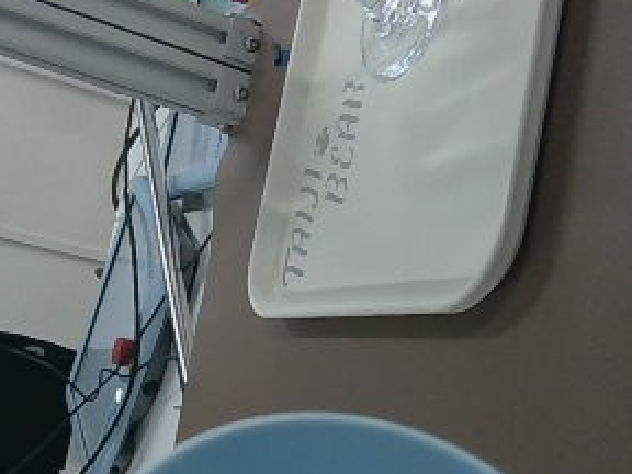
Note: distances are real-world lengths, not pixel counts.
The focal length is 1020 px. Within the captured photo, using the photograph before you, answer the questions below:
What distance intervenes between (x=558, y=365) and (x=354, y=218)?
0.166 metres

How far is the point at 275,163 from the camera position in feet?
1.822

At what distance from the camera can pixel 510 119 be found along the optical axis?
15.14 inches

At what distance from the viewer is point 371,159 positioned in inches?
18.80

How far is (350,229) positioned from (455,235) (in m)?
0.090

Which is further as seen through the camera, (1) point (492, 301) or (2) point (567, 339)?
(1) point (492, 301)

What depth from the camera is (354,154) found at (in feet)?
1.624

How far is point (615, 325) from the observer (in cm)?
31.4

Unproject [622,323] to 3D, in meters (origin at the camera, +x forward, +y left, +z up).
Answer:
(0.312, -0.091, -0.026)

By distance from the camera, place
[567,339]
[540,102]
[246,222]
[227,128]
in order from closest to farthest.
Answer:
[567,339] → [540,102] → [246,222] → [227,128]

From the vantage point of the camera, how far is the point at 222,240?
0.631 m

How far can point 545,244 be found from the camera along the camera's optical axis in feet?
1.161

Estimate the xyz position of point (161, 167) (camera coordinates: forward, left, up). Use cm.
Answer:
(101.8, 15.5, 6.9)

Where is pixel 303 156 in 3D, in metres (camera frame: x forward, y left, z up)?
(0.547, 0.007, 0.042)

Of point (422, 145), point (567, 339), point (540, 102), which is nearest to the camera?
point (567, 339)

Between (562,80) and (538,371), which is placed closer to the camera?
(538,371)

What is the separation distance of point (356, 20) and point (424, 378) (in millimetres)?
214

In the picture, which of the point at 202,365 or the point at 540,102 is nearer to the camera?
the point at 540,102

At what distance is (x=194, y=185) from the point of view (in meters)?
0.967

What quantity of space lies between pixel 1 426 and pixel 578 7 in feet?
4.324

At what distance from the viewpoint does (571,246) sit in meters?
0.341

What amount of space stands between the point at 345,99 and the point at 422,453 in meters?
0.357

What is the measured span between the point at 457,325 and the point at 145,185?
0.762 metres
